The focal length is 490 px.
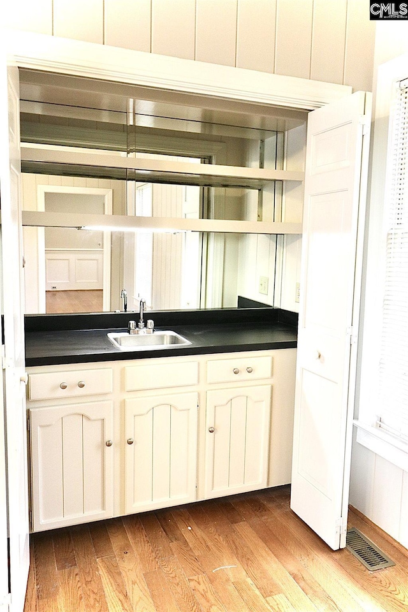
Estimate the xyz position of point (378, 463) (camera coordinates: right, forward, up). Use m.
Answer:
(0.88, 2.46, -0.79)

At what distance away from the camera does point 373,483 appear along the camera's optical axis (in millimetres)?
2510

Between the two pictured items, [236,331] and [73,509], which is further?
[236,331]

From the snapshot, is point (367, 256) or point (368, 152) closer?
point (368, 152)

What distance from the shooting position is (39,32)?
6.23 feet

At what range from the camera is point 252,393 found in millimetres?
2580

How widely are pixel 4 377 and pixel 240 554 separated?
4.58 feet

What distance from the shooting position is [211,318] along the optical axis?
3.06 metres

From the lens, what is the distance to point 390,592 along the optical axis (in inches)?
79.7

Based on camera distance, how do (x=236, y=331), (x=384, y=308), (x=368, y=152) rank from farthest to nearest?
(x=236, y=331)
(x=384, y=308)
(x=368, y=152)

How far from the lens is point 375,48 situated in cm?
246

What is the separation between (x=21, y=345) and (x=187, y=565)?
47.8 inches

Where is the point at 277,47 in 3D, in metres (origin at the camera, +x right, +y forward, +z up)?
(0.34, 2.27, 1.19)

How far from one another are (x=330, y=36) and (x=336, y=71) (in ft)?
0.51

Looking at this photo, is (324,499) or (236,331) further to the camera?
(236,331)

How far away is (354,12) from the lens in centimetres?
238

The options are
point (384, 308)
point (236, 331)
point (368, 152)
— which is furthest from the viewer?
point (236, 331)

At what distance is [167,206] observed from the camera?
2842mm

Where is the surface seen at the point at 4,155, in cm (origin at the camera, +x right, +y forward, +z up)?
(-61, 149, 46)

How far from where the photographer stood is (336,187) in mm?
2176

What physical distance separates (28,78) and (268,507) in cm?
239

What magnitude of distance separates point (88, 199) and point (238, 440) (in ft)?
4.95

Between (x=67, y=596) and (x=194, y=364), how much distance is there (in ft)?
3.61
